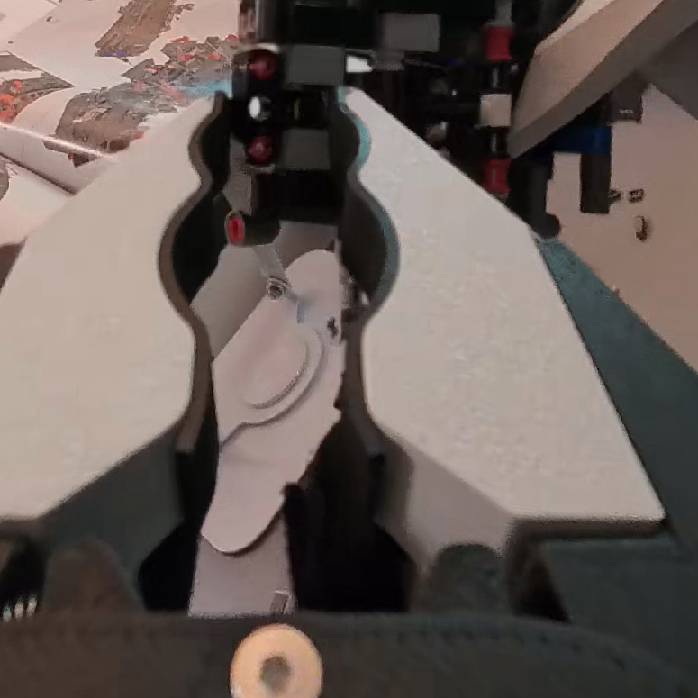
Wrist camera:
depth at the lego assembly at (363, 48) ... 143 mm.
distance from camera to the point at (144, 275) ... 87 mm.
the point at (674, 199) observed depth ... 440 mm.
